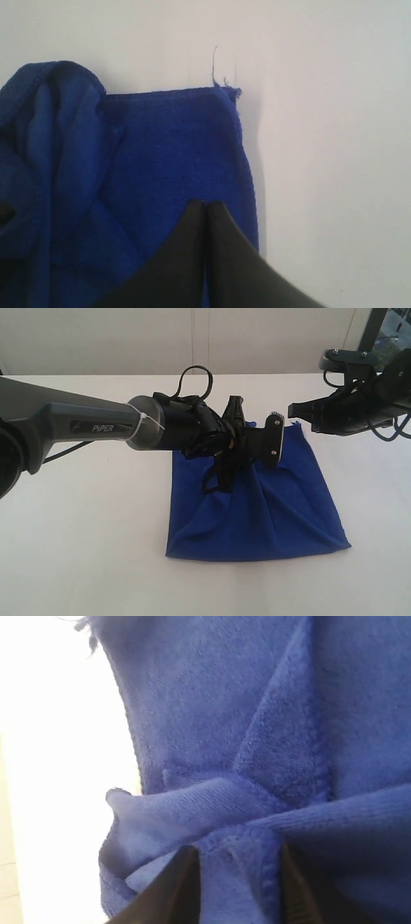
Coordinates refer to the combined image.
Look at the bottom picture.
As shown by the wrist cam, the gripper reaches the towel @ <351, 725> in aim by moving up.
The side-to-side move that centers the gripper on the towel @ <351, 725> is 1.5 in right.
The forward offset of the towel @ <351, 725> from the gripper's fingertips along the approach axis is 0.6 in.
